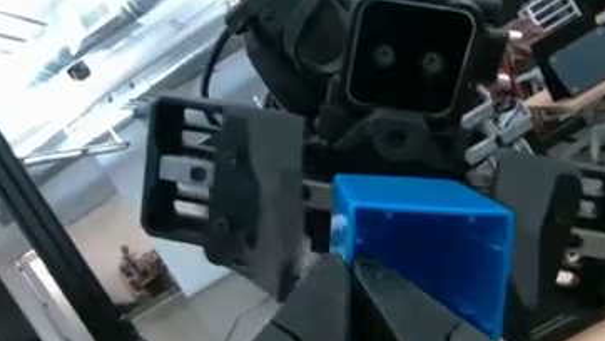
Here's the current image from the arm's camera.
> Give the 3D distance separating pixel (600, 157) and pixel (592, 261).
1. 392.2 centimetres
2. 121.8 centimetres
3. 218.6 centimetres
1
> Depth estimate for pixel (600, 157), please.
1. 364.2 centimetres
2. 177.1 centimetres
1
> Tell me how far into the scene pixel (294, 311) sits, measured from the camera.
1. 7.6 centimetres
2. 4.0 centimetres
1
